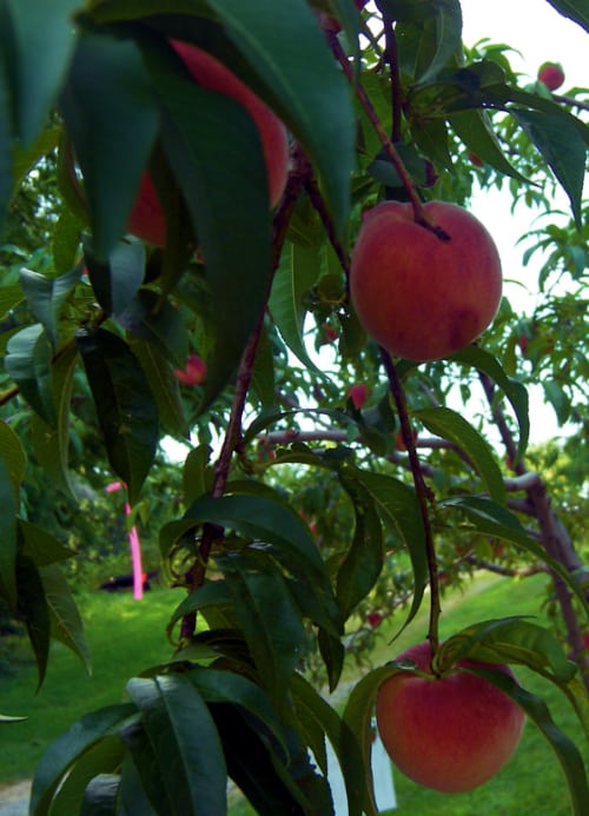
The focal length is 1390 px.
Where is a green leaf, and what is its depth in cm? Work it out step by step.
Pixel: (218, 203)
Endpoints: (172, 54), (225, 383)
Span in pixels = sqrt((225 - 172)**2 + (383 - 54)**2) = 333 px
Real span ~ 11.4 cm
Distance = focal length * real span / span in pixels = 1390 * 11.4 / 333 = 47.6 cm
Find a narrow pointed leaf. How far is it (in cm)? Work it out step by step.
Pixel: (108, 130)
Endpoints: (106, 35), (106, 257)
Span in pixels = 257 - 35 = 222 px
Real span ~ 7.0 cm
Distance = focal length * real span / span in pixels = 1390 * 7.0 / 222 = 43.8 cm
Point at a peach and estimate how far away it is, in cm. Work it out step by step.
Pixel: (259, 113)
Endpoints: (149, 243), (250, 90)
Span in pixels = sqrt((250 - 149)**2 + (243 - 90)**2) = 183 px
Real span ~ 7.6 cm
Distance = focal length * real span / span in pixels = 1390 * 7.6 / 183 = 57.7 cm
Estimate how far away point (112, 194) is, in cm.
42.7
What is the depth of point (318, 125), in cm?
45.6
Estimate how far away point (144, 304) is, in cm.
71.0
